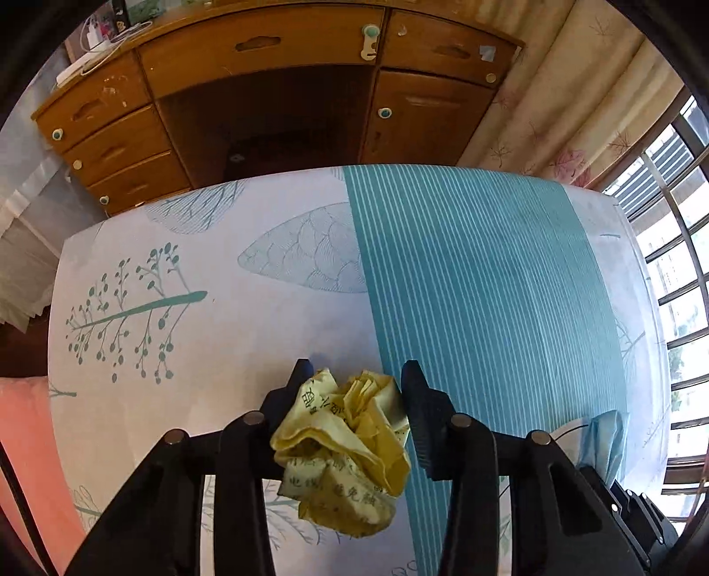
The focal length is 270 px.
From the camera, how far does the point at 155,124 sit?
0.392 m

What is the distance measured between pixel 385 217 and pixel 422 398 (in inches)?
4.11

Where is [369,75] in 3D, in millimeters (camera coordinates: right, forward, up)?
(35, 439, 477)

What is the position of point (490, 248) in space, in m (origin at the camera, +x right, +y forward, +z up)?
(0.087, 0.157, 0.032)

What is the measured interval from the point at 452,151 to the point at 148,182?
89.9 cm

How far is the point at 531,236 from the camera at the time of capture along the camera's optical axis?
166 mm

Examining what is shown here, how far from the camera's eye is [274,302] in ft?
0.432

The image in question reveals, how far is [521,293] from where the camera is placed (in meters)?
0.149

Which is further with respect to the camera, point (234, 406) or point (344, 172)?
point (344, 172)

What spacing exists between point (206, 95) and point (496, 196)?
1.892 feet

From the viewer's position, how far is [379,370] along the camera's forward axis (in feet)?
0.416

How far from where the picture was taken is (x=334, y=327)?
0.131 metres

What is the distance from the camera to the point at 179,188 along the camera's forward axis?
0.619m

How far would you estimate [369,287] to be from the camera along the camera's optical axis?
139 mm

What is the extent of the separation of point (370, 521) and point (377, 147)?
31.12 inches

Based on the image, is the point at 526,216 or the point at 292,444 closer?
the point at 292,444

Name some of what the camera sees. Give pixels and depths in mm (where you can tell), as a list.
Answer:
- white bed sheet [213,337]: 123 mm
- crumpled yellow paper wad [344,448]: 70 mm
- wooden desk [266,44]
